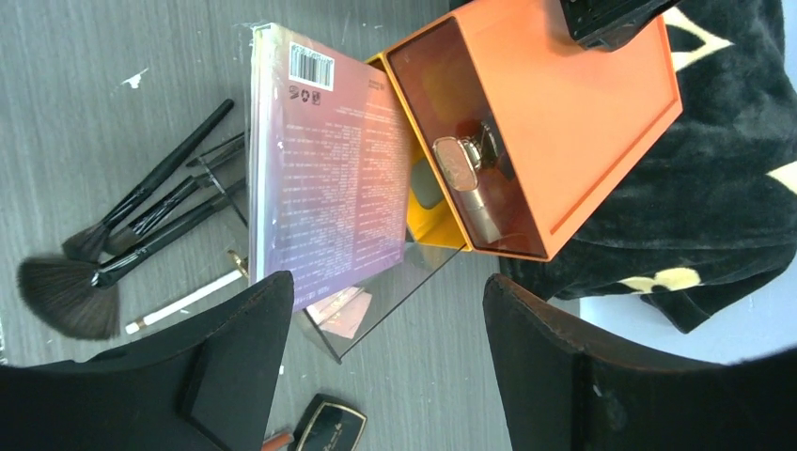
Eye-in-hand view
Query: Tell me how much farther the gripper must advance to line up with the shiny pink palette at pixel (x=324, y=178). Reply in plain English.
Result: Around 90 mm to go.
Query: Looking at this photo, what's the depth of the orange box at pixel (x=573, y=122)? Reply in plain English.
Result: 277 mm from the camera.
Query: Measured only along the gripper's pointing direction, how far away from the fingertips is the black compact at pixel (x=329, y=423)? Reply in plain English.
Result: About 30 mm along the axis.
Query: How far in front of the end effector tip, along its axis, is the white pencil at pixel (x=183, y=301)? Reply in plain English.
Result: Still 91 mm.
